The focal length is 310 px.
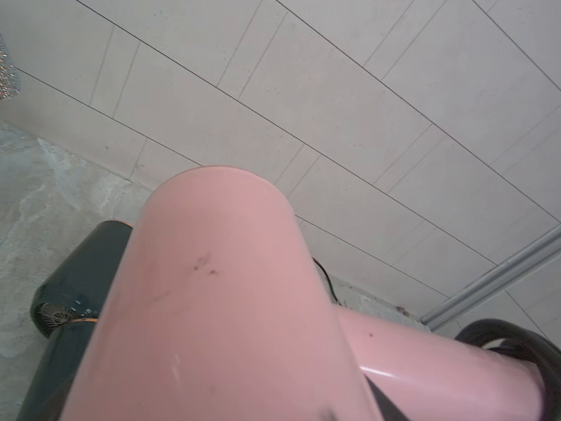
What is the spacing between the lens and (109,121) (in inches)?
17.16

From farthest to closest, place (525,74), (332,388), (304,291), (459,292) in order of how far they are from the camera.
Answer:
(459,292) > (525,74) > (304,291) > (332,388)

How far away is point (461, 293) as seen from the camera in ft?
2.706

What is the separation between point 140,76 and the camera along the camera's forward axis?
0.413 metres

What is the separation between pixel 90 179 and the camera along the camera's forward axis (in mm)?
407

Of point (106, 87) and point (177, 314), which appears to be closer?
point (177, 314)

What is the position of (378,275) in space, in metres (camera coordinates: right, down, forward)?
(0.210, 0.138, 0.751)

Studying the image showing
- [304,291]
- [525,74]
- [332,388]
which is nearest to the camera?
[332,388]

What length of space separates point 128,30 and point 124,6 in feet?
0.085

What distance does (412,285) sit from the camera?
0.788m

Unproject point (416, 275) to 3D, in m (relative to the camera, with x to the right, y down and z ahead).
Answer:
(0.297, 0.138, 0.770)

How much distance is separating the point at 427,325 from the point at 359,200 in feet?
1.423

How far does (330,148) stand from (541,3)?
317mm

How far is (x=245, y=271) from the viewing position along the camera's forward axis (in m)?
0.085

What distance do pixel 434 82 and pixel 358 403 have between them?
537 millimetres

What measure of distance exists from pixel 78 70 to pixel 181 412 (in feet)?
1.580

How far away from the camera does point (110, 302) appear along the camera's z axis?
0.272 feet

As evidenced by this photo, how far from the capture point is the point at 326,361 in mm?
76

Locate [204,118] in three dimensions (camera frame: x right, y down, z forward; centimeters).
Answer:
(-12.3, -13.5, 46.9)

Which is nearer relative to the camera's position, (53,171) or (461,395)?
(461,395)

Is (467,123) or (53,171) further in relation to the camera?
(467,123)

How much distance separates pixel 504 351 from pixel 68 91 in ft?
1.745

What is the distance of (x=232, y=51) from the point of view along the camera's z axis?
42.5cm
